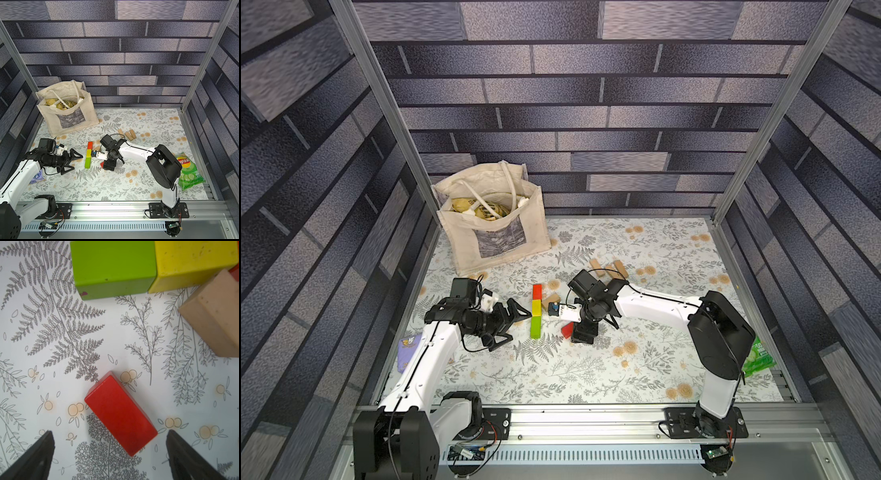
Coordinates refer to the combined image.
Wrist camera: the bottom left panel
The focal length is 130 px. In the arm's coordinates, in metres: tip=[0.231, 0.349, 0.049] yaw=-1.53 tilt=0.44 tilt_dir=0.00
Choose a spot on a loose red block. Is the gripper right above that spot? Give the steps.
Loose red block: pixel (120, 413)
Where the gripper would land: (108, 428)
Error right in the image ~ 0.008 m
Error up in the image ~ 0.012 m
Image right, in the arm's axes = (cos(yaw), sin(yaw)) = (cos(-1.53), sin(-1.53)) = (0.041, -0.999)
Image up, in the arm's axes = (-sin(yaw), cos(yaw)) = (0.999, 0.041)
Move = error right * image right + error up * image up = 0.008 * (0.041, -0.999) + 0.012 * (0.999, 0.041) = (0.012, -0.008) m
New position = tip + move = (0.231, 0.349) + (0.012, -0.008) = (0.243, 0.341) m
Length of the move = sqrt(0.012**2 + (-0.008)**2) = 0.014 m
Lined up (within 0.02 m)? 0.014 < 0.02, so yes
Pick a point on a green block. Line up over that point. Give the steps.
Green block: pixel (111, 267)
Where the gripper would land: (108, 428)
Error right in the image ~ 0.001 m
Error up in the image ~ 0.114 m
Image right, in the arm's axes = (cos(yaw), sin(yaw)) = (cos(-1.53), sin(-1.53)) = (0.041, -0.999)
Image up, in the arm's axes = (-sin(yaw), cos(yaw)) = (0.999, 0.041)
Move = error right * image right + error up * image up = 0.001 * (0.041, -0.999) + 0.114 * (0.999, 0.041) = (0.114, 0.004) m
New position = tip + move = (0.231, 0.349) + (0.114, 0.004) = (0.345, 0.353) m
Length of the move = sqrt(0.114**2 + 0.004**2) = 0.114 m
Lined up before the move (within 0.02 m)? 0.114 >= 0.02, so no
